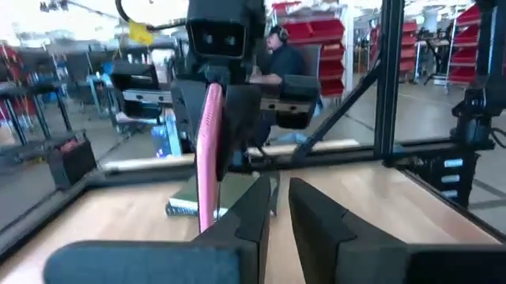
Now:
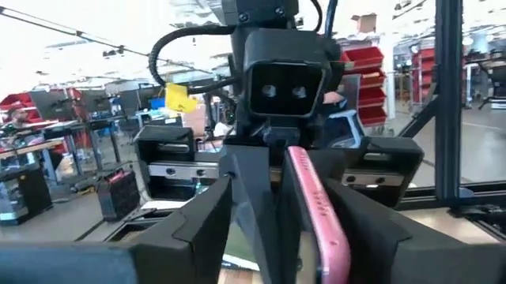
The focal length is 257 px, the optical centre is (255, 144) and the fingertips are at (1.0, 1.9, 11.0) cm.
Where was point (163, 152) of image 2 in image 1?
[133, 82]
